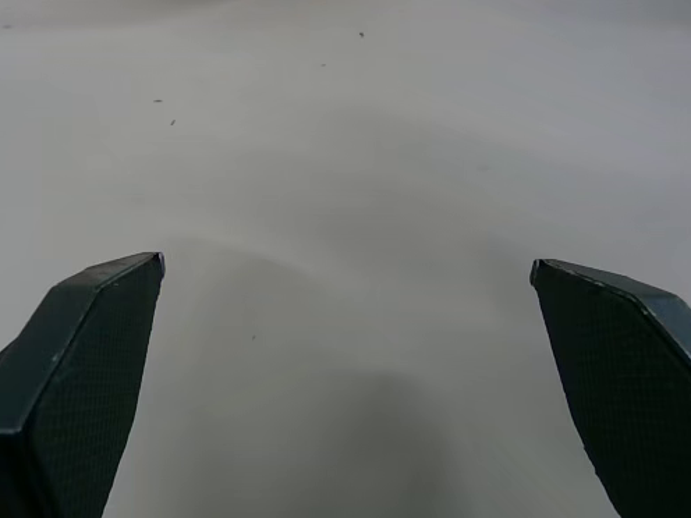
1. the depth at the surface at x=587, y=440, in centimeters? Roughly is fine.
9 centimeters
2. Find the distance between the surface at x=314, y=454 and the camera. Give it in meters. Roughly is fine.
0.11 meters
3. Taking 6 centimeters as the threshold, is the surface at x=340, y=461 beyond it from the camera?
yep
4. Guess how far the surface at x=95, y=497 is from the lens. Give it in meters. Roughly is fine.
0.07 meters
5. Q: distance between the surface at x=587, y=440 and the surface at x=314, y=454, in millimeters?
49 millimeters
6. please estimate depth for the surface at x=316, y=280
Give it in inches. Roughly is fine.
5 inches
